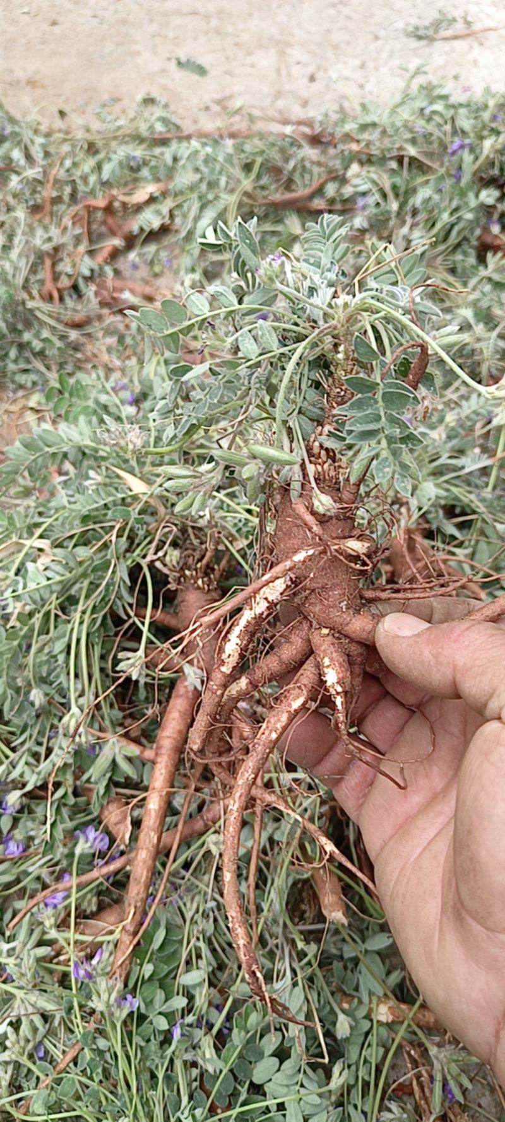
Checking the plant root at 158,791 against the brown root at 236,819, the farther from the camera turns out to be the plant root.
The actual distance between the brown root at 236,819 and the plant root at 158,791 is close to 5.6 centimeters.
